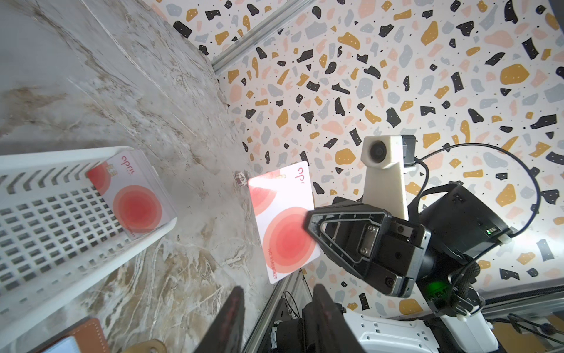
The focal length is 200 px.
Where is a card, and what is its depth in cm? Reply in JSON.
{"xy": [280, 190], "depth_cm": 16.0}
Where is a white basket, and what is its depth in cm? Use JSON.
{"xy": [65, 243], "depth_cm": 18.3}
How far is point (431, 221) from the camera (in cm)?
22.9
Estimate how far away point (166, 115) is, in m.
0.380
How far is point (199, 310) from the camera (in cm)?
28.6
